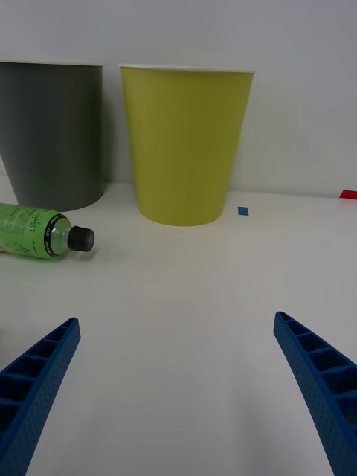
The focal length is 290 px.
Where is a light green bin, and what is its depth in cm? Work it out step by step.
Position in the image: (186, 142)
Edges: (175, 225), (186, 68)
Apparent size = sqrt((186 - 175)^2 + (225 - 68)^2) = 157 px
Actual size: about 22.6 cm
Distance = focal length * actual size / apparent size = 290 * 22.6 / 157 = 41.7 cm
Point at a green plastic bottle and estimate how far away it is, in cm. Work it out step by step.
Position in the image: (33, 233)
Edges: (42, 259), (49, 209)
Apparent size = sqrt((49 - 42)^2 + (259 - 209)^2) = 50 px
Actual size: about 6.4 cm
Distance = focal length * actual size / apparent size = 290 * 6.4 / 50 = 37.1 cm
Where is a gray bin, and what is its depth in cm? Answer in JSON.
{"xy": [50, 134], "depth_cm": 43.5}
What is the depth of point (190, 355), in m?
0.269
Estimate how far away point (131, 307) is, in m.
0.317
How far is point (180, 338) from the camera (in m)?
0.285
